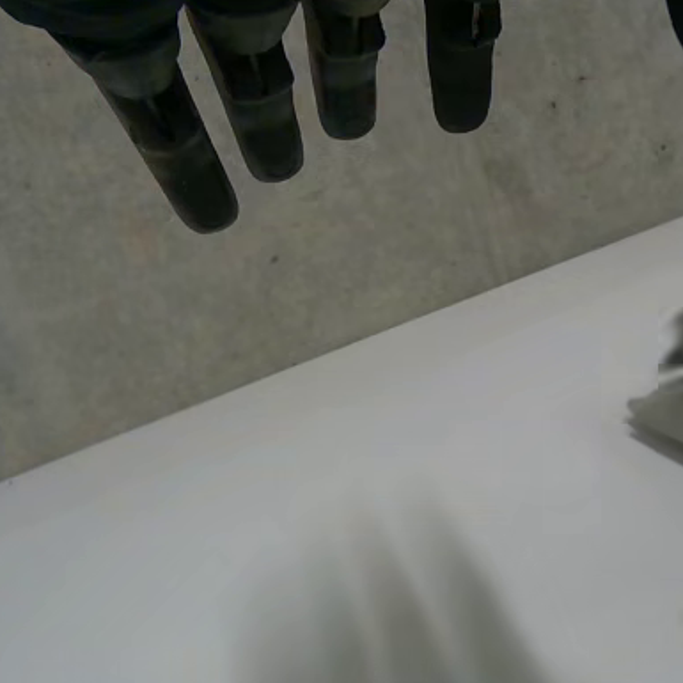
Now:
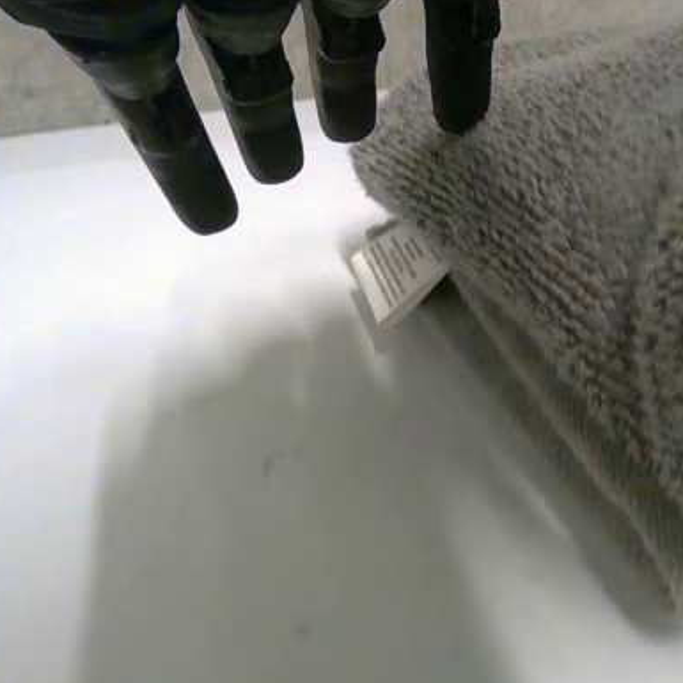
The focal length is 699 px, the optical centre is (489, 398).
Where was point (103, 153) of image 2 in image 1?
[318, 393]
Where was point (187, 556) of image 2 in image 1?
out of view
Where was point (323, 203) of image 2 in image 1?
[549, 402]
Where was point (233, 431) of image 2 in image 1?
[639, 604]
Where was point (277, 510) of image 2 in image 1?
out of view
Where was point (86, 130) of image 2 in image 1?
[283, 374]
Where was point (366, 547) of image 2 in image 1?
out of view
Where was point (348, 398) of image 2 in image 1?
out of view
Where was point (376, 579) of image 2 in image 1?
out of view
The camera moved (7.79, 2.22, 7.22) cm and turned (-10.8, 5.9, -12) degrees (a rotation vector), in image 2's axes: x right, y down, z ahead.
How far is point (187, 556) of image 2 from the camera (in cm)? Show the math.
Match in image 1: out of view, so can't triangulate
Estimated depth ~ 13.7 cm
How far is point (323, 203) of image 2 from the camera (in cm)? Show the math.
Match in image 1: (549, 402)
Lens distortion: small
Without the rotation = (549, 402) rotated by (10.8, -5.9, 12) degrees = (489, 275)
Parallax in x = 489 - 323 = 166 px
Pixels from centre = 489 - 489 = 0 px
Depth = (focal length * move right - pixels from centre * move ahead) / parallax = (699 * 7.79 - 0 * 7.22) / 166 = (5445.21 - 0) / 166 = 5445.21 / 166 = 32.8 cm
